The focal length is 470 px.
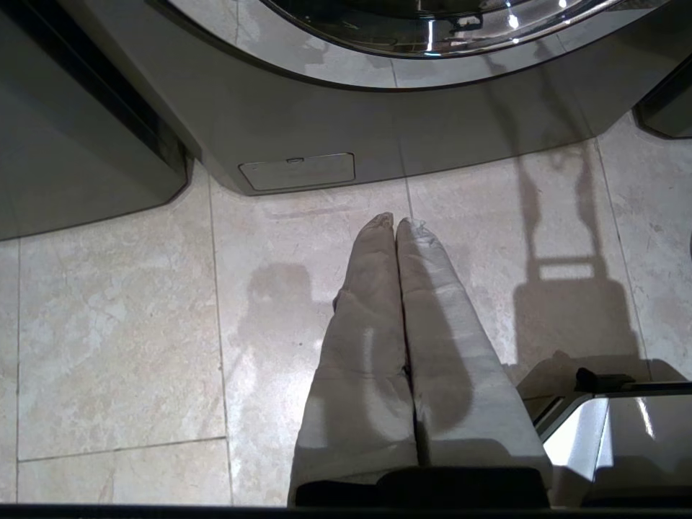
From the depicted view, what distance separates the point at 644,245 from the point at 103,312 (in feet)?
2.936

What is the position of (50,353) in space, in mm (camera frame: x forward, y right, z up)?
(776, -486, -155)

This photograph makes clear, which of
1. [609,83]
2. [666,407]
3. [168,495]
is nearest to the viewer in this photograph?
[666,407]

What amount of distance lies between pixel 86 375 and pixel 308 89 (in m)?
0.598

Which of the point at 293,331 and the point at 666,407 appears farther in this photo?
the point at 293,331

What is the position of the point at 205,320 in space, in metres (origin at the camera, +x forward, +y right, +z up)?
(0.773, -0.230, -0.099)

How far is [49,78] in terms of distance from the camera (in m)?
0.464

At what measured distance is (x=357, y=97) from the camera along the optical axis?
1.711 ft

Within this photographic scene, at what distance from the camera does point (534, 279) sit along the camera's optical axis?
2.493 feet

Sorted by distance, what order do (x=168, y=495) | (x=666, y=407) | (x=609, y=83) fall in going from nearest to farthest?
(x=666, y=407) < (x=609, y=83) < (x=168, y=495)

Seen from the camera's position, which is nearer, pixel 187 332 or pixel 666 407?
pixel 666 407

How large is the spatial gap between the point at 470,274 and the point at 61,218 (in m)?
0.657

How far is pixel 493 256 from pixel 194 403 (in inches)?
21.08

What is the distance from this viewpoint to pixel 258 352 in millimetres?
760

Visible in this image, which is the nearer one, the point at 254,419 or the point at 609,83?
the point at 609,83

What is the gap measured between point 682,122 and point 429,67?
0.531m

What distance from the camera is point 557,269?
761 millimetres

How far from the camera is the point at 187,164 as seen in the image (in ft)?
2.632

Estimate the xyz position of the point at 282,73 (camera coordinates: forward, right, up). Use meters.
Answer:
(0.452, -0.061, 0.177)

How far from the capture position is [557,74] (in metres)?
0.540

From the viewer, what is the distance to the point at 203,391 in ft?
2.468

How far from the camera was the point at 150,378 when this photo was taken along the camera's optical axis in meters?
0.760

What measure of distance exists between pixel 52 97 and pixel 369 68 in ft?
1.062
